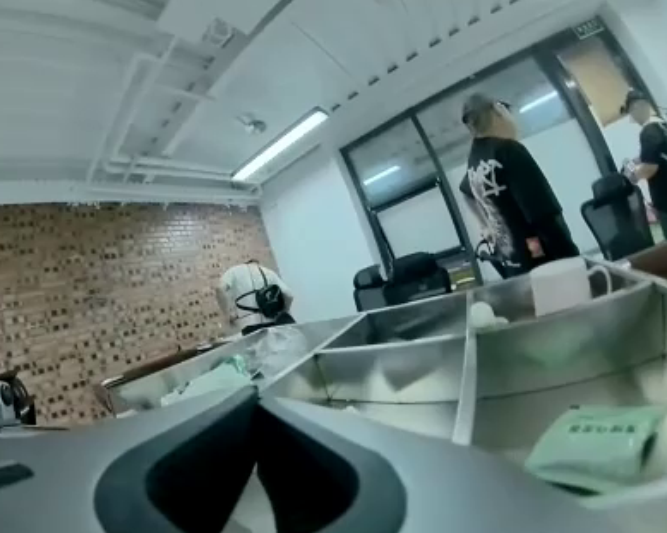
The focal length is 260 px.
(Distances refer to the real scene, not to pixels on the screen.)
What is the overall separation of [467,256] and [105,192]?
355.1 centimetres

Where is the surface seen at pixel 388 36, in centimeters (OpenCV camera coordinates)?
(58.4, -186.8, 178.2)

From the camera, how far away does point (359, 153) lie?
2980mm

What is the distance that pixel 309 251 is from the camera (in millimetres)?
3197

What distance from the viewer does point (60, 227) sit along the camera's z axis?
4.386 feet

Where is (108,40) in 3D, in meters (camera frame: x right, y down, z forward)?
(-1.176, -1.362, 0.802)

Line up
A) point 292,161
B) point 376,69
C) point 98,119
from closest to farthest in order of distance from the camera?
1. point 98,119
2. point 376,69
3. point 292,161

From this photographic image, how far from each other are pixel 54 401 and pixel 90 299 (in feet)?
2.899

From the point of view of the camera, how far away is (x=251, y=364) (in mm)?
558

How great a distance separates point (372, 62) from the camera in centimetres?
205.2

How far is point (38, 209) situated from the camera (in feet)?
3.859

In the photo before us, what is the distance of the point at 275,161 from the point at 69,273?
102.45 inches

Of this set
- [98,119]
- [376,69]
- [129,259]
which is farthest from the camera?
[376,69]

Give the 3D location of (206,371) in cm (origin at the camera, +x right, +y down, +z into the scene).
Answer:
(-28.1, 24.9, 52.2)

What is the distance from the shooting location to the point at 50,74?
2.314 ft

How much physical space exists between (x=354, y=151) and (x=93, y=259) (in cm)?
300.6

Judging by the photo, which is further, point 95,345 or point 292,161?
point 292,161

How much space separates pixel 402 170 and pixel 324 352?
2.812 metres

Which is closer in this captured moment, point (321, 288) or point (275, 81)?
point (275, 81)

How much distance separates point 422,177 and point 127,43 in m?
2.796

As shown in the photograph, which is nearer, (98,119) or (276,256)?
(98,119)

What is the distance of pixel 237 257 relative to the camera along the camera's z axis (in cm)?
297.4

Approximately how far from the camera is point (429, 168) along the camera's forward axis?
2.666 m
